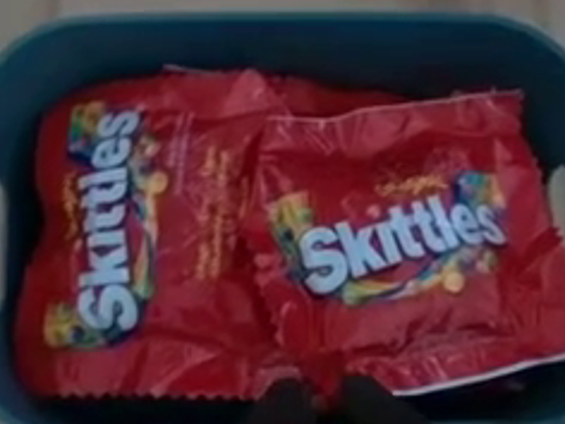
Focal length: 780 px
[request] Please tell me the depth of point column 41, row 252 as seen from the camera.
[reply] About 19 cm.
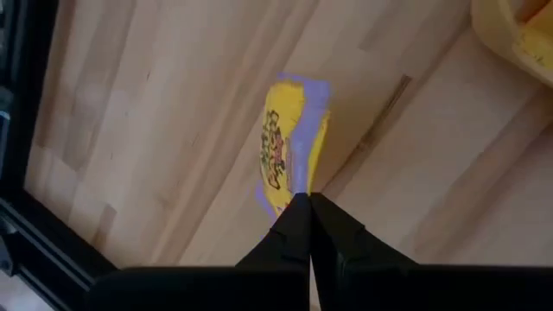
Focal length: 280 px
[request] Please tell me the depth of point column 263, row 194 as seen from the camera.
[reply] About 19 cm.
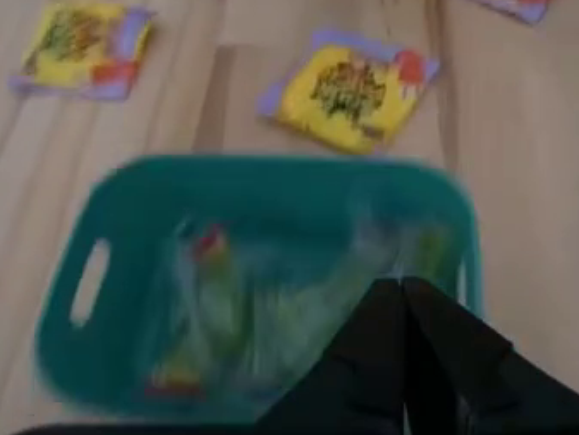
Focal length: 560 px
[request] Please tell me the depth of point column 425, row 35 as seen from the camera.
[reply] About 33 cm.
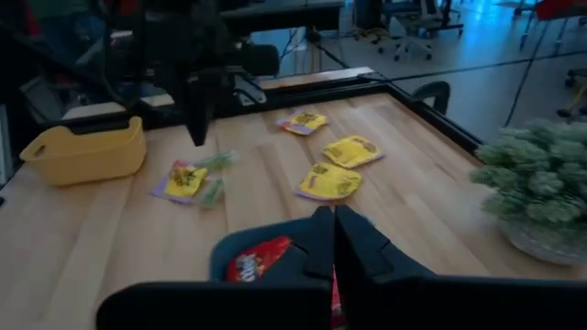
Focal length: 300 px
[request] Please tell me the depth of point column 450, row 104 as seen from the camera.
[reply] About 257 cm.
